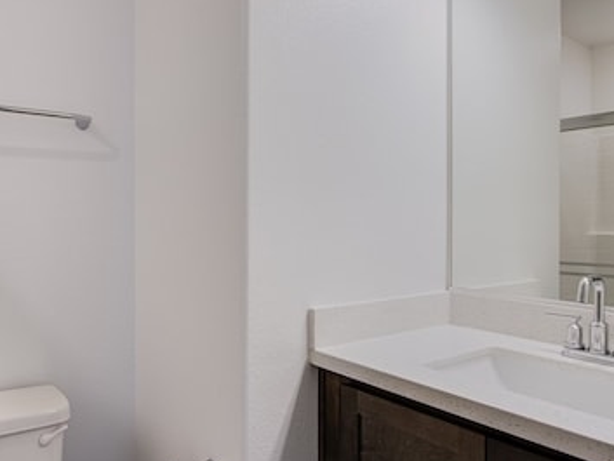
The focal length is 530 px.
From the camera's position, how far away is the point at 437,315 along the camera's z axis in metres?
1.65

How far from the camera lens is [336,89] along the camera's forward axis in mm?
1342

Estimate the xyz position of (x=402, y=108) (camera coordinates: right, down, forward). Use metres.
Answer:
(0.26, -0.34, 1.52)

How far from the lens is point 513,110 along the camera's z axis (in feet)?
5.41

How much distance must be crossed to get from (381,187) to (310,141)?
0.92 ft

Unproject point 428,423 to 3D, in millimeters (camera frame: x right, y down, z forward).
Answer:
(231, 378, 1095)

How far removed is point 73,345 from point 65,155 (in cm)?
56

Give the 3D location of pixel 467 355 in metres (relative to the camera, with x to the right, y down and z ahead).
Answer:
(0.38, 0.31, 1.38)

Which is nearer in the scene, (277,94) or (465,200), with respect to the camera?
(277,94)

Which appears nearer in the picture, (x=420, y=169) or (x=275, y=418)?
(x=275, y=418)

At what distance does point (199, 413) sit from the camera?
4.42 ft

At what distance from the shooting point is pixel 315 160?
1.30 meters

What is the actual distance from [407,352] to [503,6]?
3.52 feet

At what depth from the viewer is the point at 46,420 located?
1244 millimetres

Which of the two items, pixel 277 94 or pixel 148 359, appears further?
pixel 148 359

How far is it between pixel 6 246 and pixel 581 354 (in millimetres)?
1487

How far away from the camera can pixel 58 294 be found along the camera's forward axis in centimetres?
147

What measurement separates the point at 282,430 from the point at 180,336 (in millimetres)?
375

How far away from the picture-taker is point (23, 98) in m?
1.39

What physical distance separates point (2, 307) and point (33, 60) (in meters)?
0.70

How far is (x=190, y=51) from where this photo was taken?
53.2 inches
